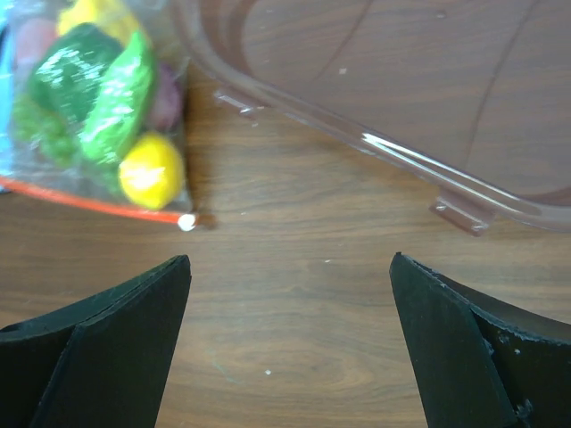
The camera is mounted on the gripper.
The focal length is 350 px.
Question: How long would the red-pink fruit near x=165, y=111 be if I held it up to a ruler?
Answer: About 6.2 cm.

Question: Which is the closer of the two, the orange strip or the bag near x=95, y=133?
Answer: The bag.

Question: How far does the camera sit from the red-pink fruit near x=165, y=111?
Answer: About 36.6 cm.

